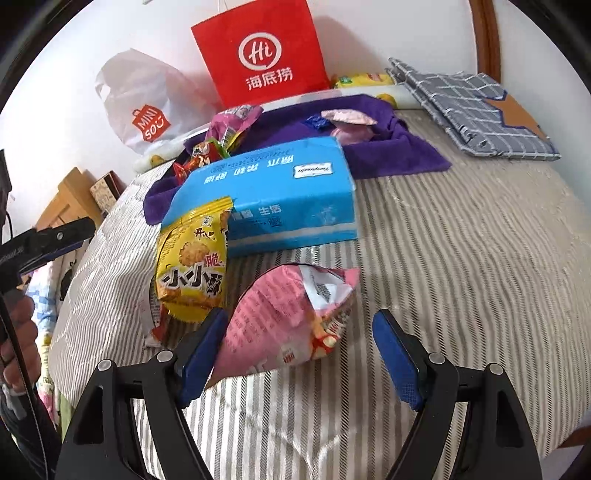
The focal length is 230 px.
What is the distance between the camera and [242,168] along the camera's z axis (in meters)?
0.172

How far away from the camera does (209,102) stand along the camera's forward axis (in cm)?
40.8

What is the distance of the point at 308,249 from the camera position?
18.3cm

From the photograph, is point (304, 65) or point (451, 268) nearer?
point (451, 268)

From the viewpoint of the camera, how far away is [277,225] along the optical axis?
0.161 metres

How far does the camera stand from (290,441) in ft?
0.326

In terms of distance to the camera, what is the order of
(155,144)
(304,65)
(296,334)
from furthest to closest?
(155,144)
(304,65)
(296,334)

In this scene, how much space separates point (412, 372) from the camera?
0.212 ft

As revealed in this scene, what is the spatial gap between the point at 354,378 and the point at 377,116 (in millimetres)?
308

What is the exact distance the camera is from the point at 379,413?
100 millimetres

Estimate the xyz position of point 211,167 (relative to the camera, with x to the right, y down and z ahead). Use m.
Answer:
(-0.084, -0.080, 0.192)

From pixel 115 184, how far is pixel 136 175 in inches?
13.53

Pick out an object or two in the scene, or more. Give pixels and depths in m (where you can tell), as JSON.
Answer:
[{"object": "pink snack bag", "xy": [291, 318], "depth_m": 0.096}, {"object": "grey checked cloth bag", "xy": [476, 115]}, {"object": "yellow snack bag", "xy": [192, 266], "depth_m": 0.120}]

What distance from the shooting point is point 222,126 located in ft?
0.982

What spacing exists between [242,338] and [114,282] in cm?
25.6

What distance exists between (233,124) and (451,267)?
0.336m

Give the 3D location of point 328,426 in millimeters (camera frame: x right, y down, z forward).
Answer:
(16, 100, 102)

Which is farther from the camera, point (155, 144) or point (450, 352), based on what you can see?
point (155, 144)
